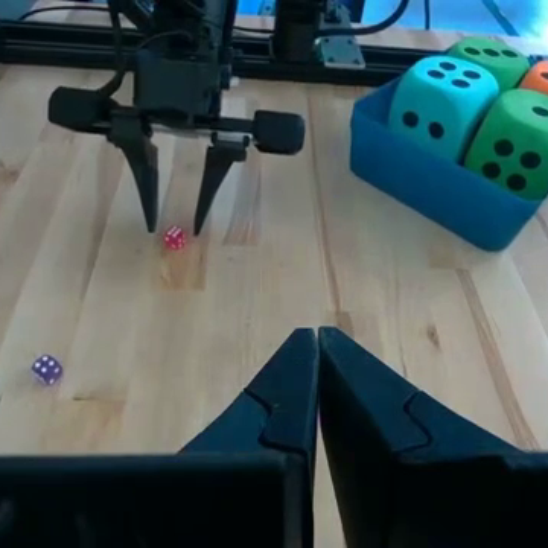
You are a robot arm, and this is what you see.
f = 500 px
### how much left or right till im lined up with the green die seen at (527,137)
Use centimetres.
20.3cm to the right to line up with the green die seen at (527,137).

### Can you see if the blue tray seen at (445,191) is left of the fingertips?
no

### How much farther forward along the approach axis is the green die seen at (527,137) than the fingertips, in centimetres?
34.4cm along the approach axis.

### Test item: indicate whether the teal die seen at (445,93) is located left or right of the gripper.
Right, judging by the image.

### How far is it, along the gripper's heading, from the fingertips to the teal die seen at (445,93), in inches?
15.0in from the fingertips.

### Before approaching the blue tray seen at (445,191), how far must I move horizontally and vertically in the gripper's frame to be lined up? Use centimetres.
To line the gripper up with the blue tray seen at (445,191) in its own frame, it should move 13.2cm to the right and 2.9cm down.

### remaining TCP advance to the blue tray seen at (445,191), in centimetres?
The blue tray seen at (445,191): 32.9cm.

